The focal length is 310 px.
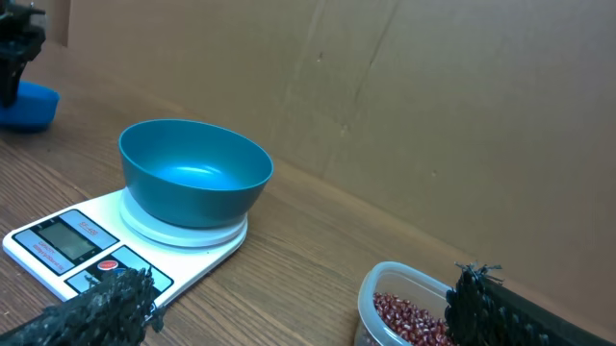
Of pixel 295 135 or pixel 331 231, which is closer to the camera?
pixel 331 231

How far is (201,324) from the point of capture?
27.9 centimetres

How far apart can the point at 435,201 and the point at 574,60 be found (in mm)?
301

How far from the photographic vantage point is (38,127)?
44.7cm

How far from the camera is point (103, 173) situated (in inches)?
16.63

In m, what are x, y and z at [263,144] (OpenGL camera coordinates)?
(-0.094, 0.060, -0.699)

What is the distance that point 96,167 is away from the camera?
42.8 centimetres

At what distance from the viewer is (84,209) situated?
324mm

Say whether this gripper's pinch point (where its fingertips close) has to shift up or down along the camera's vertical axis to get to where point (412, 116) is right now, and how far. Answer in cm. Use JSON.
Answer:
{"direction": "up", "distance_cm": 13.6}

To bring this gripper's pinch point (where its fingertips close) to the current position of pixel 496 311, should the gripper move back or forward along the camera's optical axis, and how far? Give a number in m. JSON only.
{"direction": "back", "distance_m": 0.020}

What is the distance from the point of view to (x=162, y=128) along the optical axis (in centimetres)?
38.7

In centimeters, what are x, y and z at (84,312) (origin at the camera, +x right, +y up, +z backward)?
(-4.8, -3.0, -6.6)

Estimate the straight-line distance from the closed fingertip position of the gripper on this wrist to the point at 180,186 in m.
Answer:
0.220

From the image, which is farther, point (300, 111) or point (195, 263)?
point (300, 111)

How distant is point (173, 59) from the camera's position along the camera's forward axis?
0.737m

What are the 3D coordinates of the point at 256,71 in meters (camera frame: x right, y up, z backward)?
(-0.104, 0.214, -0.666)

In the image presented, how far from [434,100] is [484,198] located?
0.646 feet

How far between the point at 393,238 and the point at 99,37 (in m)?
0.874

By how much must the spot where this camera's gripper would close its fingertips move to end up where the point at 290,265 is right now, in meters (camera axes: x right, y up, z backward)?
(-0.019, -0.082, -0.293)

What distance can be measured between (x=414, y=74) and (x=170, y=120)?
412 millimetres

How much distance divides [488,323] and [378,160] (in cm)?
54.5

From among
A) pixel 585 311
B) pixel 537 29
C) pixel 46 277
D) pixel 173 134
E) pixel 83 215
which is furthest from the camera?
pixel 585 311

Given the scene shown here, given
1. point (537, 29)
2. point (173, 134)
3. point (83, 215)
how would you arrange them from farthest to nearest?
point (537, 29)
point (173, 134)
point (83, 215)

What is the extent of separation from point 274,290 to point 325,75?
1.394 feet

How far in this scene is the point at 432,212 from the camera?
23.42 inches

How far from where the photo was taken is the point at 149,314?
0.311 feet

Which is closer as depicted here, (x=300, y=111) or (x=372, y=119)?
(x=372, y=119)
